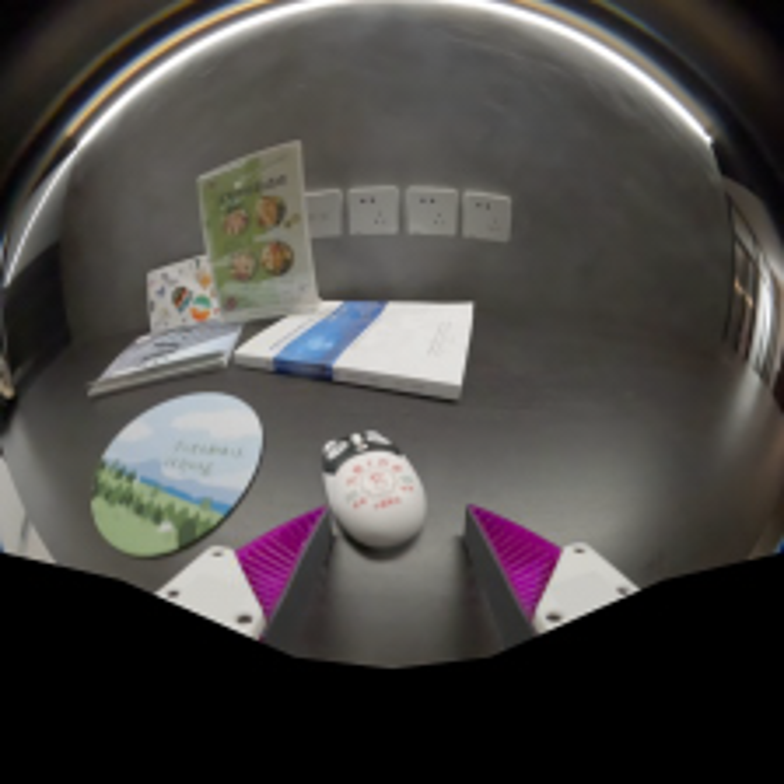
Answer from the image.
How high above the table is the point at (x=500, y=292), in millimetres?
47 mm

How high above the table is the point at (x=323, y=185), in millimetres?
256 mm

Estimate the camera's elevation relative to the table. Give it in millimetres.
183 mm

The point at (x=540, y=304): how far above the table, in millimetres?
29 mm

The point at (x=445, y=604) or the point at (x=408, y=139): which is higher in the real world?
the point at (x=408, y=139)

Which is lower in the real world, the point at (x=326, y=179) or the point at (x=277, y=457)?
the point at (x=277, y=457)

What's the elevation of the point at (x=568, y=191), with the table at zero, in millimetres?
282 mm

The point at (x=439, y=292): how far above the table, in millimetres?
40 mm

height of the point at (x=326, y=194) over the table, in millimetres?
236 mm

